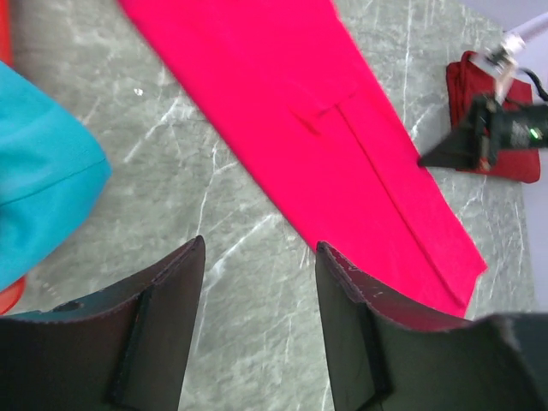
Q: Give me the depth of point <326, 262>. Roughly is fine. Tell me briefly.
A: Point <326, 262> appears at a camera distance of 12 centimetres.
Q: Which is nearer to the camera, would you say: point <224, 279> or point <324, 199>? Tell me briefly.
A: Between point <224, 279> and point <324, 199>, the one closer to the camera is point <224, 279>.
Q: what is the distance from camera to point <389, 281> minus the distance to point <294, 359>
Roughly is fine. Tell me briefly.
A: Point <389, 281> is farther from the camera than point <294, 359> by 9 centimetres.
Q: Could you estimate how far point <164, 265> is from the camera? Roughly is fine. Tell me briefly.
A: The z-distance from the camera to point <164, 265> is 11 centimetres.
